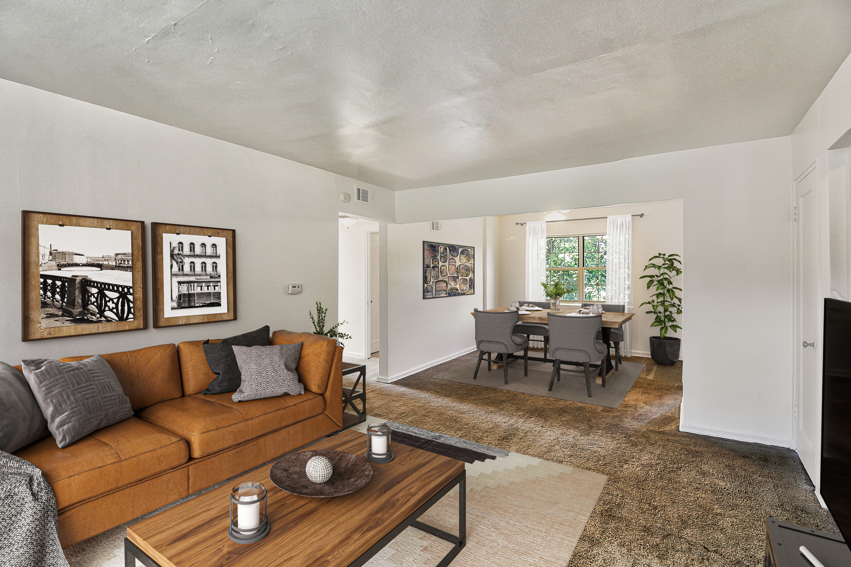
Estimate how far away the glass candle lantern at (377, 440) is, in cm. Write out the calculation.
Endpoints: (379, 424), (379, 463)
True size ≈ 20.1 cm
Size in pixels = 463 - 424 = 39 px
Focal length ≈ 420 px
Depth = focal length · true size / size in pixels = 420 · 20.1 / 39 = 216.5 cm
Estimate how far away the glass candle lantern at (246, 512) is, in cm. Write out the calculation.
Endpoints: (248, 481), (248, 543)
True size ≈ 22.2 cm
Size in pixels = 543 - 481 = 62 px
Depth = focal length · true size / size in pixels = 420 · 22.2 / 62 = 150.4 cm
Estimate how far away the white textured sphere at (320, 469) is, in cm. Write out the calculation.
Endpoints: (319, 455), (319, 483)
True size ≈ 12.1 cm
Size in pixels = 483 - 455 = 28 px
Depth = focal length · true size / size in pixels = 420 · 12.1 / 28 = 181.5 cm
